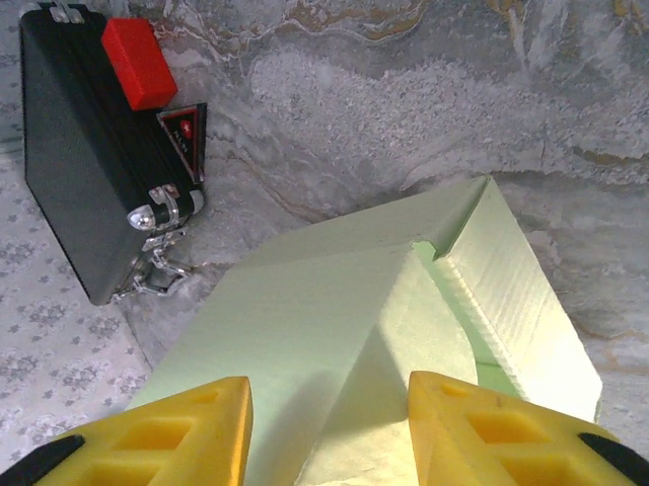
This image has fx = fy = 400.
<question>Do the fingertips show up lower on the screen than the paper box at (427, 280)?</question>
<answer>Yes</answer>
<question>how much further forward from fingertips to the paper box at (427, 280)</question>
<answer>About 3.3 centimeters</answer>
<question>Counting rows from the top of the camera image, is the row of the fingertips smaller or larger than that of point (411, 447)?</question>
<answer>Smaller</answer>
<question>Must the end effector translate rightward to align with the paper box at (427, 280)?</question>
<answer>Yes</answer>
